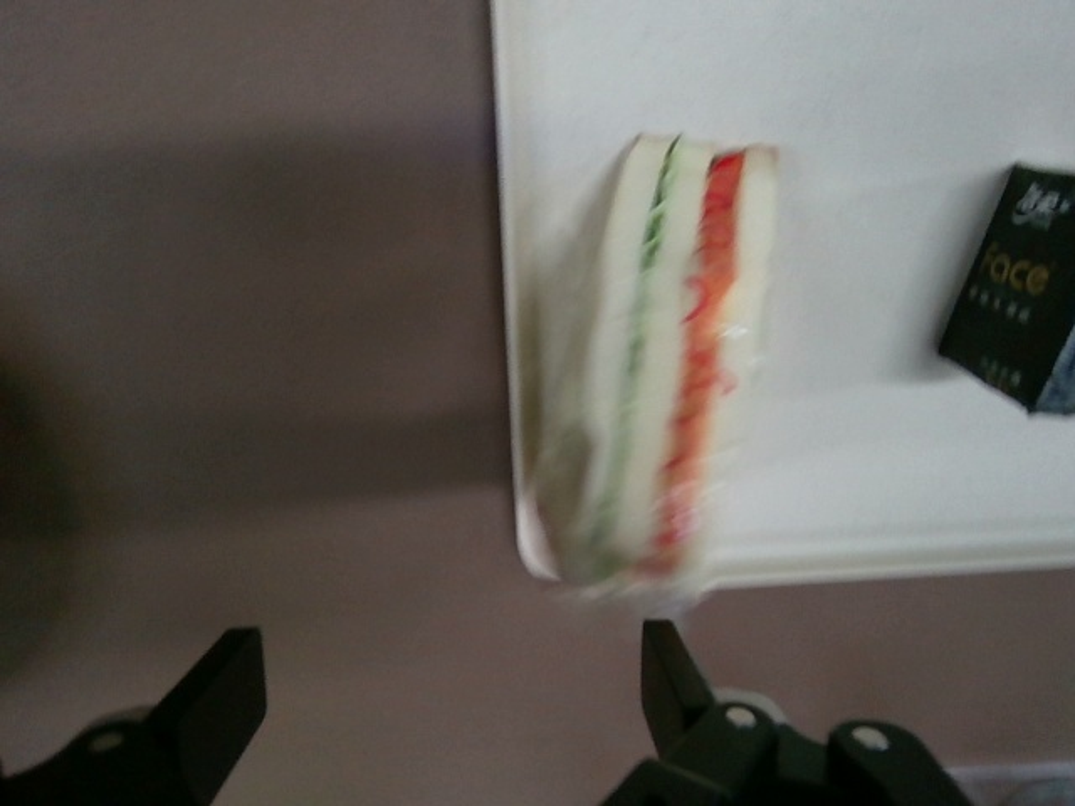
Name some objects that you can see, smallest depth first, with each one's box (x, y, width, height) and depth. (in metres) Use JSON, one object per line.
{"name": "wrapped sandwich", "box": [531, 136, 245, 453], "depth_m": 0.186}
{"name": "white tray", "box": [494, 0, 581, 586], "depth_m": 0.224}
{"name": "black box", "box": [939, 165, 136, 250], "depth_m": 0.224}

